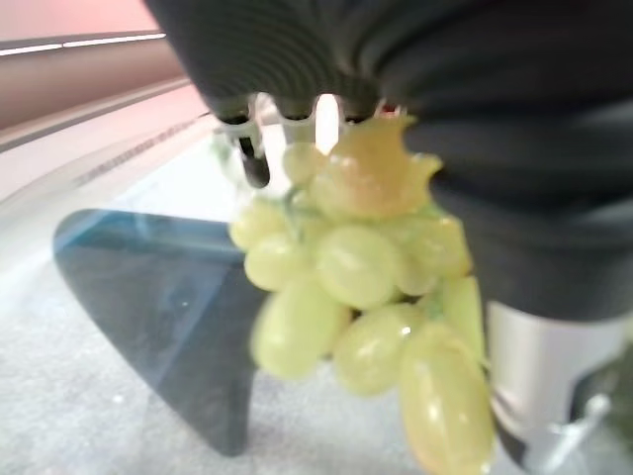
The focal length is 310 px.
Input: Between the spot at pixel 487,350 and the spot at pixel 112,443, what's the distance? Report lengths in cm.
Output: 16.7
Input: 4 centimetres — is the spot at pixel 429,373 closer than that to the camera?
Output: no
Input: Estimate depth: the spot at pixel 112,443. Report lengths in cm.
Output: 14.0
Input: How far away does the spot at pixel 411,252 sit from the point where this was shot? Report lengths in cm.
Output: 10.3
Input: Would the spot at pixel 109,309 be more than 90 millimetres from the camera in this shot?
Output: yes
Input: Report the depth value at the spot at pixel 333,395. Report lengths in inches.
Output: 5.9
